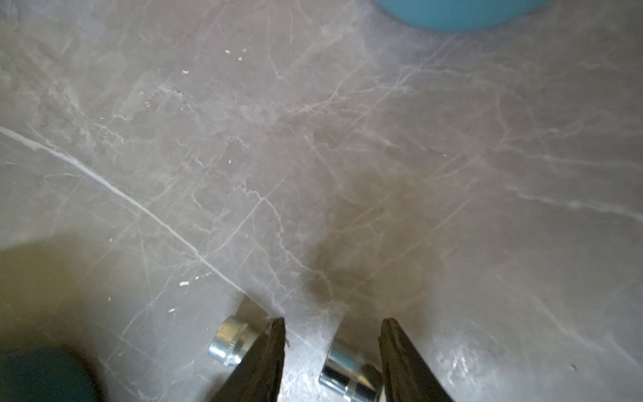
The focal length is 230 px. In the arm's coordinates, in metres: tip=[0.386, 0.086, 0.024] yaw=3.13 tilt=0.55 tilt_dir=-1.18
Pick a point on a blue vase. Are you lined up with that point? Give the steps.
Blue vase: pixel (452, 15)
Where the gripper would land: (333, 313)
Offset right in the picture ≈ 0.050 m
Offset up in the picture ≈ 0.120 m
Picture right, in the arm's axes = (cos(yaw), sin(yaw)) = (cos(3.13), sin(3.13)) = (-1.000, 0.012)
Picture up, in the arm's axes = (-sin(yaw), cos(yaw)) = (-0.012, -1.000)
Move = offset right × picture right + offset up × picture up = 0.050 × (-1.000, 0.012) + 0.120 × (-0.012, -1.000) = (-0.051, -0.119) m
Goal = tip + move = (0.386, 0.086) + (-0.051, -0.119) = (0.335, -0.033) m
Distance to move = √((-0.051)² + (-0.119)²) = 0.129 m
Lined up (within 0.02 m)? 0.129 ≥ 0.02, so no
